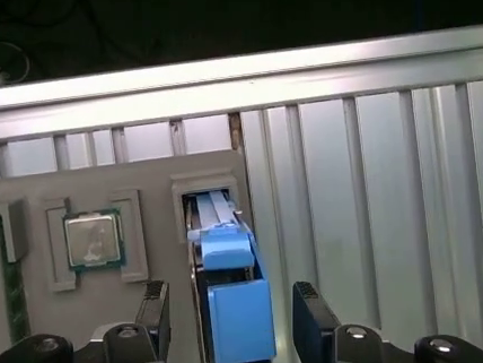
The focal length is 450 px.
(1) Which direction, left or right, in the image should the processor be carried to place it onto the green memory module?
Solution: left
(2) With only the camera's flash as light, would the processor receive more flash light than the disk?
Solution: no
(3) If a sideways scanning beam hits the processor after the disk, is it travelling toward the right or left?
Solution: left
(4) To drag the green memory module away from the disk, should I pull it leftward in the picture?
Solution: yes
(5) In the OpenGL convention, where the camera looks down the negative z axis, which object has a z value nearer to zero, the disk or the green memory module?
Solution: the disk
